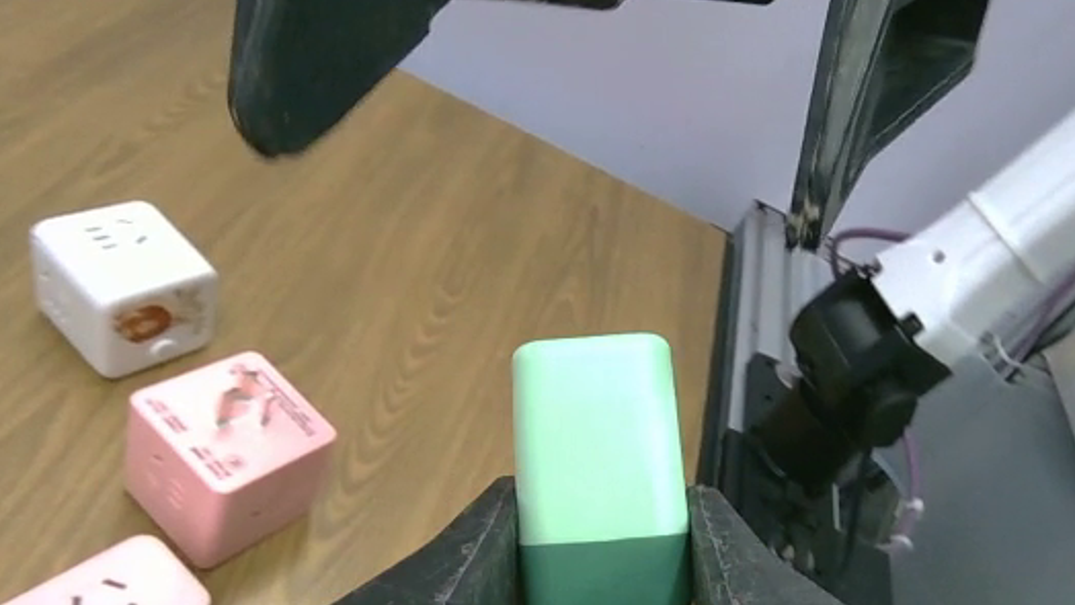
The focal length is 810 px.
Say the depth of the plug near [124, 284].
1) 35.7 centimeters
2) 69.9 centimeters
1) 35.7 centimeters

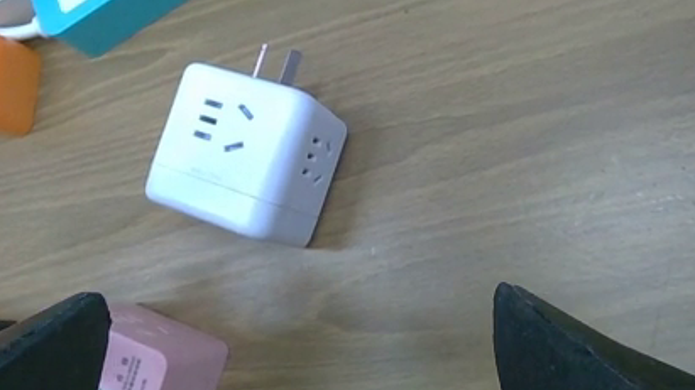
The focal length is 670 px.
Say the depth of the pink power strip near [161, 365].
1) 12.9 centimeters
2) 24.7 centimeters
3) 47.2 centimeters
2) 24.7 centimeters

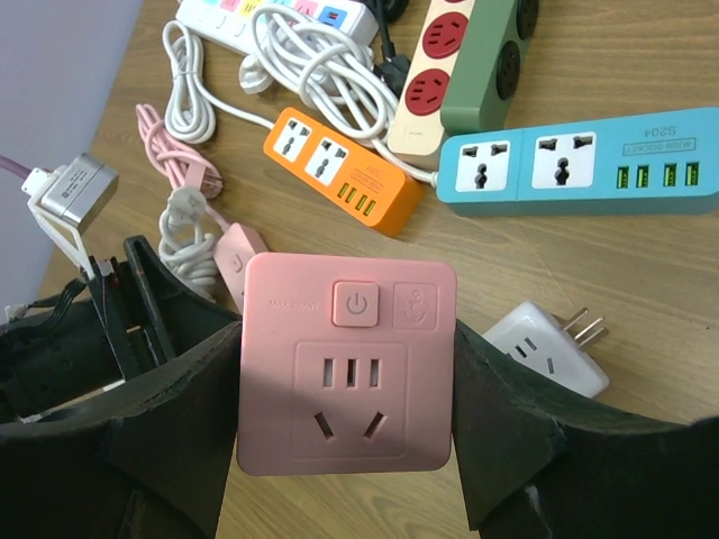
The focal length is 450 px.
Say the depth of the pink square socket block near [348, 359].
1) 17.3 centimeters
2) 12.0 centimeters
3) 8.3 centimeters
2) 12.0 centimeters

